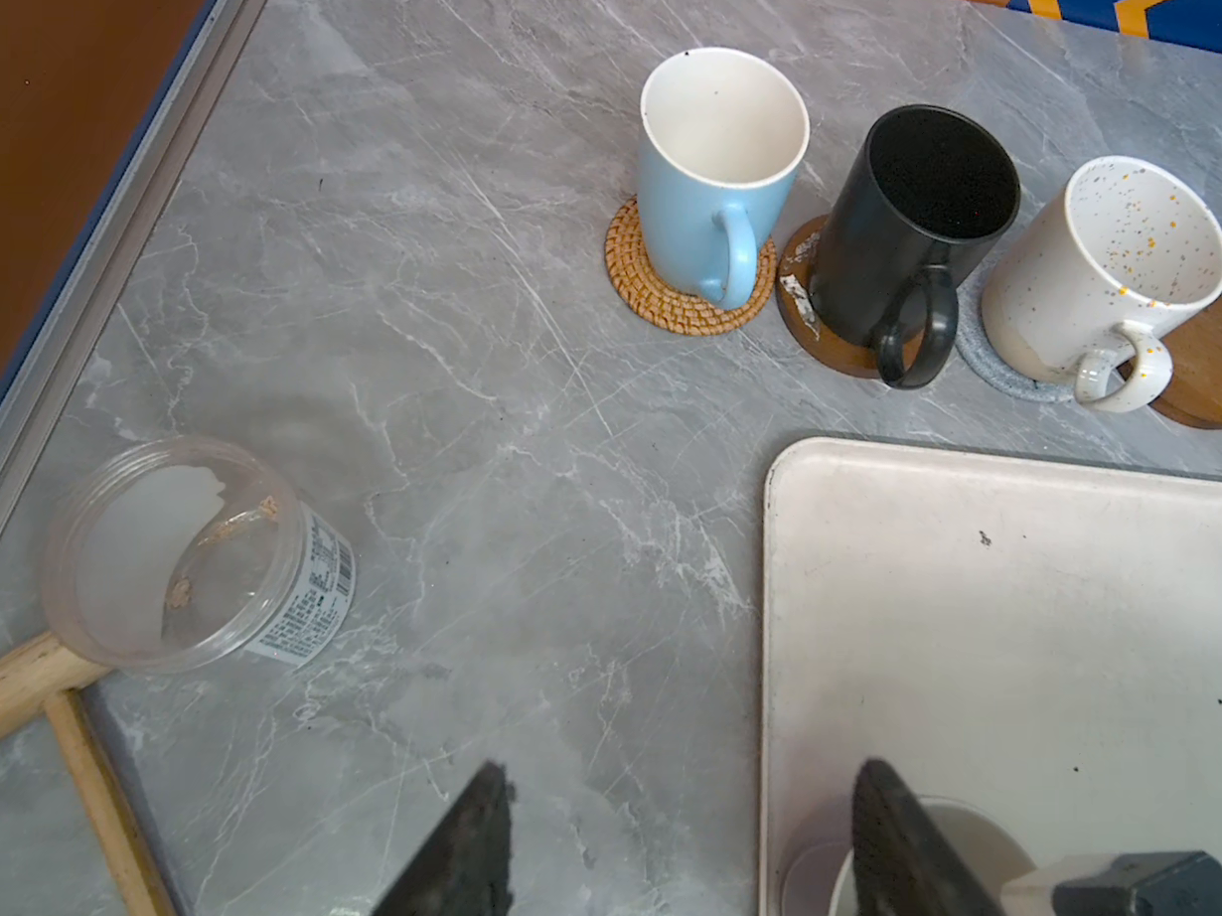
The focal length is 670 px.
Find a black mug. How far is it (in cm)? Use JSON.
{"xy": [931, 190], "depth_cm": 38.0}
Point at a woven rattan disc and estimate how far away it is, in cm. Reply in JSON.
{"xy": [686, 314], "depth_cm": 39.8}
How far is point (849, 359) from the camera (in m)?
0.40
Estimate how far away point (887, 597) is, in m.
0.35
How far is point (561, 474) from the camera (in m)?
0.36
